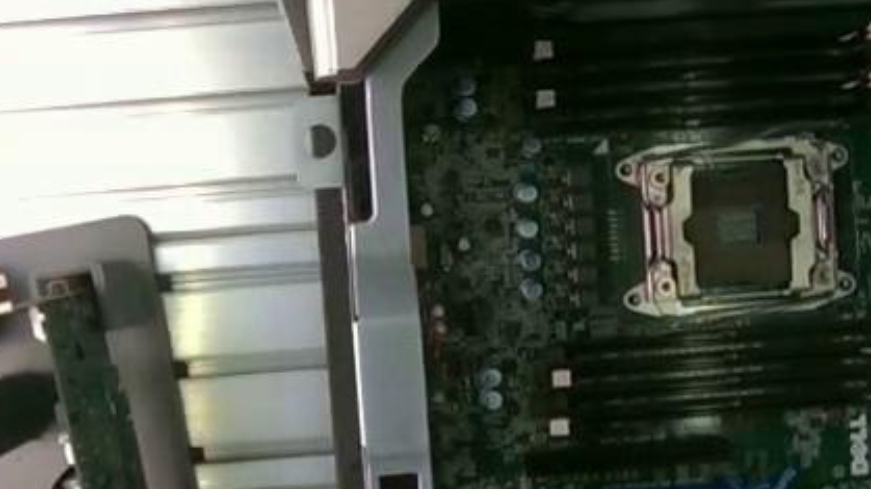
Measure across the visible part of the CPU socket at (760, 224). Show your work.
Actual span ≈ 8.2 cm
Edge pixels: (643, 232), (831, 220)
Apparent span = √((831 − 643)² + (232 − 220)²) = 188 px
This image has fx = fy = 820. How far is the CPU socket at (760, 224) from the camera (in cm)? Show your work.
Depth = focal length × actual span / apparent span = 820 × 8.2 / 188 = 35.8 cm
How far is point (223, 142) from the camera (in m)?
0.370
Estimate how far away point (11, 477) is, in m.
0.364
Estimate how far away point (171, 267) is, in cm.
37.1
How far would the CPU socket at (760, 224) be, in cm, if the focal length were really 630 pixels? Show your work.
Depth = focal length × actual span / apparent span = 630 × 8.2 / 188 = 27.5 cm
